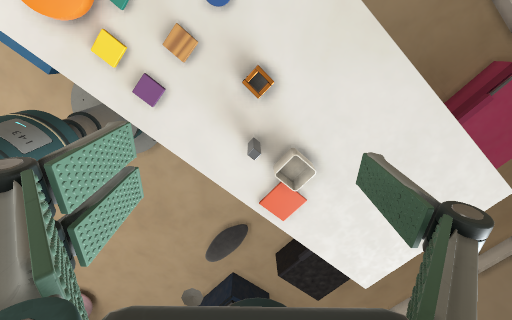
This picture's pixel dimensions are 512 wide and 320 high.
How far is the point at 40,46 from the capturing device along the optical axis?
510 millimetres

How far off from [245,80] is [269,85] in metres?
0.054

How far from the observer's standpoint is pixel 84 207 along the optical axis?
0.127 metres

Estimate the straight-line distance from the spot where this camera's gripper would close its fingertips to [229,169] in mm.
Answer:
470

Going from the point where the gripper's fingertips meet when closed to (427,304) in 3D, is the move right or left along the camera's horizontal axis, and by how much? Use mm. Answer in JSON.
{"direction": "right", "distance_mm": 53}

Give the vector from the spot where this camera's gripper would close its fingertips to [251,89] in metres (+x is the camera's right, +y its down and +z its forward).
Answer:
(-0.006, -0.162, 0.353)

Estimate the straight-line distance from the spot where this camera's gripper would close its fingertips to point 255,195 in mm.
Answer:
510

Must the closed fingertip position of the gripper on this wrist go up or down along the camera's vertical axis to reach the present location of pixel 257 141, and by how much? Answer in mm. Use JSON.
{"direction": "up", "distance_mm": 51}

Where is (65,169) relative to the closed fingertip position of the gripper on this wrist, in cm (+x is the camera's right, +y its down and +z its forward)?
(-8.2, 0.0, -6.9)

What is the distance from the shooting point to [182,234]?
1918mm

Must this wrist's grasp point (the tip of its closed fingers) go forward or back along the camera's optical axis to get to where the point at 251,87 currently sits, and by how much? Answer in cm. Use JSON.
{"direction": "forward", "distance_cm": 35.1}

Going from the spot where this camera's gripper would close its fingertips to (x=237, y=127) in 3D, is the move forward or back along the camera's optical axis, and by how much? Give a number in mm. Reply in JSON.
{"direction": "forward", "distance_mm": 416}

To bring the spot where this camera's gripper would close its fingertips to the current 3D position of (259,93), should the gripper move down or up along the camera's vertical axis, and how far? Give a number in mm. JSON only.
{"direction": "up", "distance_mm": 154}

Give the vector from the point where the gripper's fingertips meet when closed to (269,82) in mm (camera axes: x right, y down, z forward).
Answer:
(34, -176, 348)

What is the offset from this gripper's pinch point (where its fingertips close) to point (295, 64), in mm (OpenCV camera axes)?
(93, -219, 357)

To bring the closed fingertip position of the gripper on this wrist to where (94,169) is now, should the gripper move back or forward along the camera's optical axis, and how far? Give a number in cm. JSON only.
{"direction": "back", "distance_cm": 5.0}

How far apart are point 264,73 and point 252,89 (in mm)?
43

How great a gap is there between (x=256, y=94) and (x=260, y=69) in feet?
0.176

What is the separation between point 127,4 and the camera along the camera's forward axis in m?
0.481

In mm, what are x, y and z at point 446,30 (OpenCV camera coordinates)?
(1077, -732, 1335)
